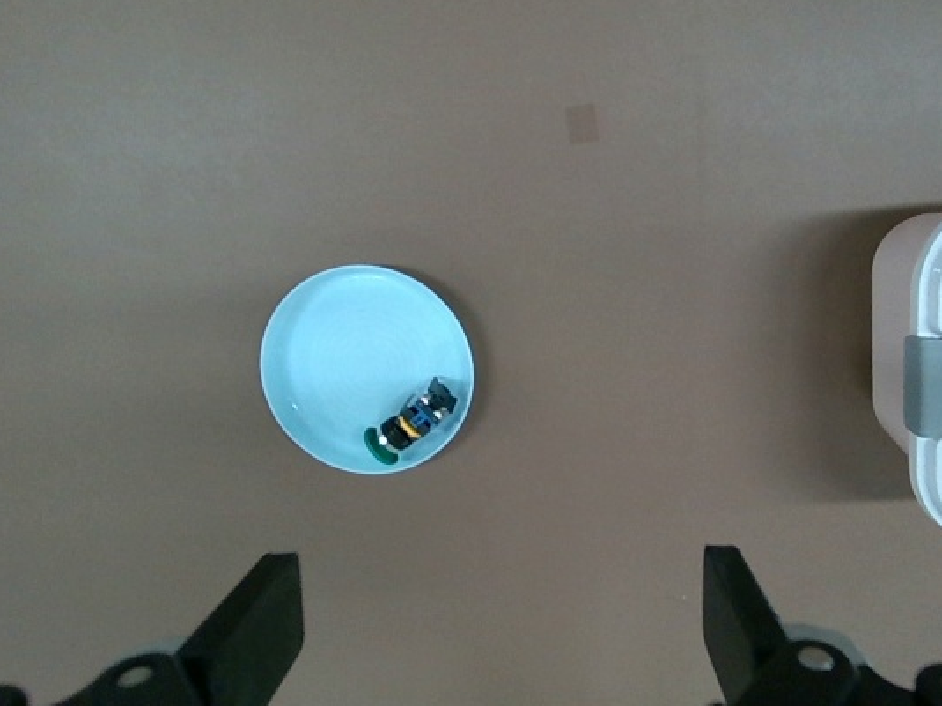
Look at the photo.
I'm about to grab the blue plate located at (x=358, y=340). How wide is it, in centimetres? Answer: 18.4cm.
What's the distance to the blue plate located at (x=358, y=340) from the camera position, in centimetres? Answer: 59.3cm.
